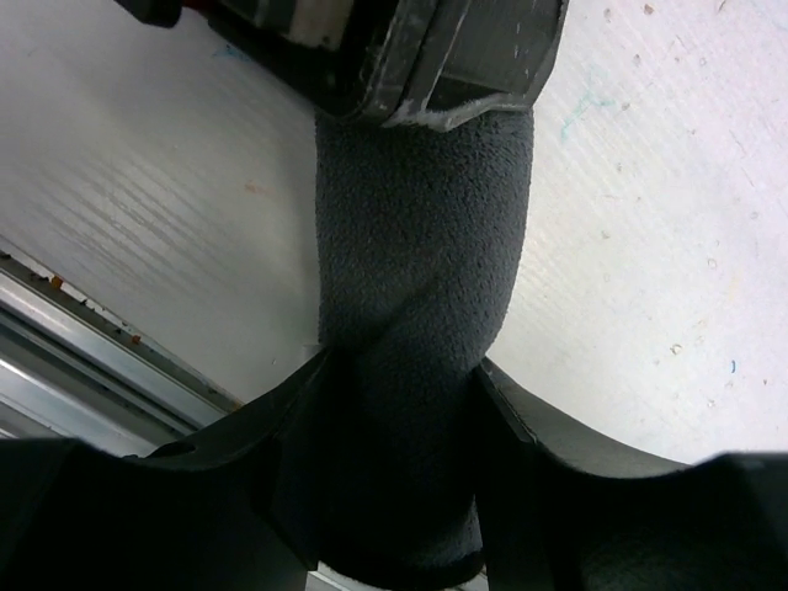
Prompt: Robot, is the dark towel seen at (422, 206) under 30 mm from your finger tips?
Options: Yes | No
Response: No

